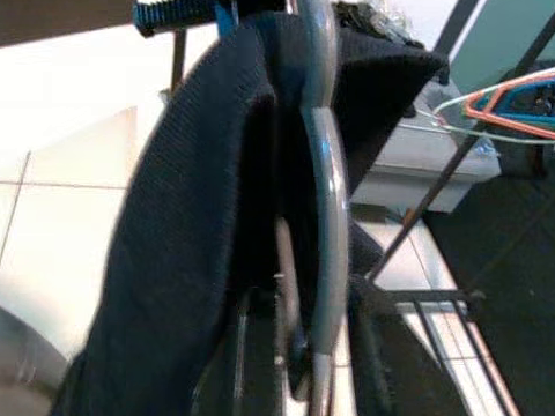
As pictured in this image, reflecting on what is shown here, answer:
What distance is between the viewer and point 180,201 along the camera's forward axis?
108mm

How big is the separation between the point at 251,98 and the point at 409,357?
0.180 feet

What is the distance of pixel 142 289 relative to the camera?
114mm

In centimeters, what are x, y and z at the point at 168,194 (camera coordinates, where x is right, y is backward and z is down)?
(-2.6, -11.0, -0.3)

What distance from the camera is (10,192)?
1173mm

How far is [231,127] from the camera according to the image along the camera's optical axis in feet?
0.29

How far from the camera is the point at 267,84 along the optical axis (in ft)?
0.29

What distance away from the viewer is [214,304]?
92 millimetres

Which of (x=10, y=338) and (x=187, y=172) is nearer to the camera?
(x=187, y=172)

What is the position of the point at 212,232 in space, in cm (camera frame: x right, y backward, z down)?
(-1.4, -9.9, 0.5)

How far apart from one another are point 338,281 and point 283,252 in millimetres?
15

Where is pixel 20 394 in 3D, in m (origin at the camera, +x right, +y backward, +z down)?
(-0.252, -0.441, 0.183)

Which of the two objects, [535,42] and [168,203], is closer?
[168,203]

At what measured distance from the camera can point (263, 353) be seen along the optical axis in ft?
0.26

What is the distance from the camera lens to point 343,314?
0.287ft

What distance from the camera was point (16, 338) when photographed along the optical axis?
436 mm

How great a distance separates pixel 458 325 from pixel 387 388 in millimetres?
1209

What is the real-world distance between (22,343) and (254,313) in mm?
447

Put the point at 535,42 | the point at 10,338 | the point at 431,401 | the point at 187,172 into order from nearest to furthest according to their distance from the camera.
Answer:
1. the point at 431,401
2. the point at 187,172
3. the point at 10,338
4. the point at 535,42

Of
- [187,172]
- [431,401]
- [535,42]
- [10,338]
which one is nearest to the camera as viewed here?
[431,401]

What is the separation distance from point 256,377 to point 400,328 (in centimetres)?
3.0

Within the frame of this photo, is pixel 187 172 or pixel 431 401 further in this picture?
pixel 187 172

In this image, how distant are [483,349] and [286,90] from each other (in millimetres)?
1233
